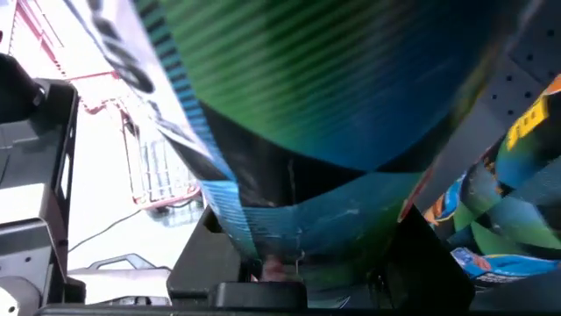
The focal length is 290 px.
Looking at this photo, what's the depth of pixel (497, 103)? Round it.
Approx. 30 centimeters
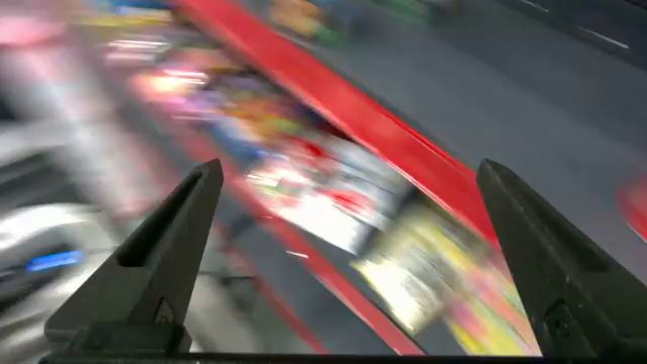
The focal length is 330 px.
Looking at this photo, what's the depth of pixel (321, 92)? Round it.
Approx. 32 centimeters
